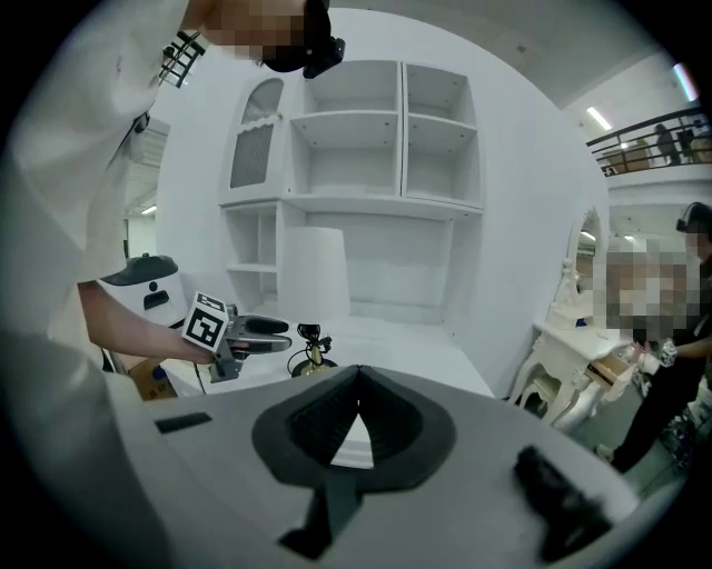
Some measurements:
Operator: Using depth, how far is the point at (362, 305) from the lamp @ (313, 283) in cm? Leave out the unit.
Robot: 54.8
Operator: Which has the larger depth value, the point at (362, 305) or the lamp @ (313, 283)?
Robot: point at (362, 305)
Operator: What's the distance from my viewpoint to the point at (477, 199) in cm? Leave out the unit.
Robot: 47.6
Operator: The point at (476, 190) — depth in cm? Leave out the unit.
Robot: 47.5
